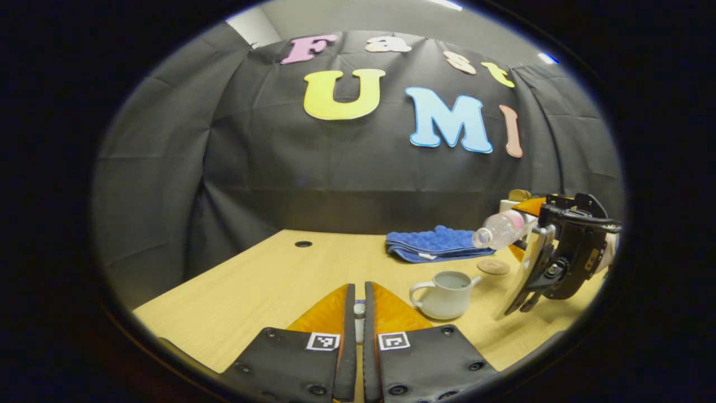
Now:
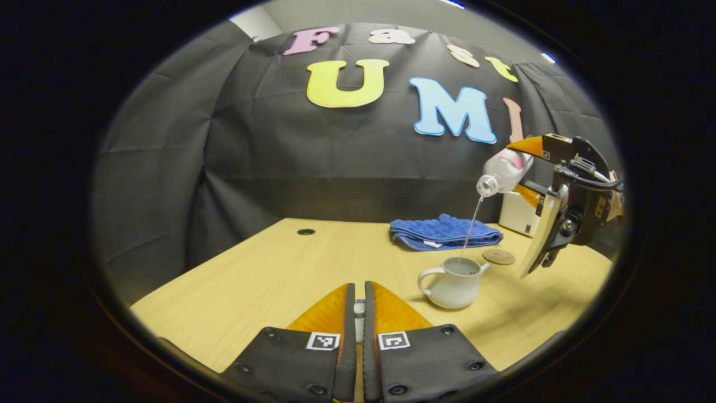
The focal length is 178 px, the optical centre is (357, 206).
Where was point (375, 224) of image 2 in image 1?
[371, 236]
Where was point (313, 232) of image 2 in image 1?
[310, 244]
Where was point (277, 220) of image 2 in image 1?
[275, 231]
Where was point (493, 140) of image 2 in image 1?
[489, 149]
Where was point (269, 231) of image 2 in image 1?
[268, 242]
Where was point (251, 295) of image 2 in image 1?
[251, 305]
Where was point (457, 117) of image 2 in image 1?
[453, 128]
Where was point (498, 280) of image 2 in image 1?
[490, 291]
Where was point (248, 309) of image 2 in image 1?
[247, 319]
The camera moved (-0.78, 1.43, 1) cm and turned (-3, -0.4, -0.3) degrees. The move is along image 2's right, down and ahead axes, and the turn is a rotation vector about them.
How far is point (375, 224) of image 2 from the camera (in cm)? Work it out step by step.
In image 1: (371, 236)
Lens distortion: small
With the camera's turn undone = (371, 236) rotated by (3, 0.4, 0.3) degrees = (372, 227)
Disparity in x = 372 − 375 = -3 px, too small to triangulate
Depth by eye ≈ 66.1 cm
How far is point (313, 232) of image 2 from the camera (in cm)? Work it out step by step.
In image 1: (310, 244)
Lens distortion: too large to triangulate
Depth by eye ≈ 55.6 cm
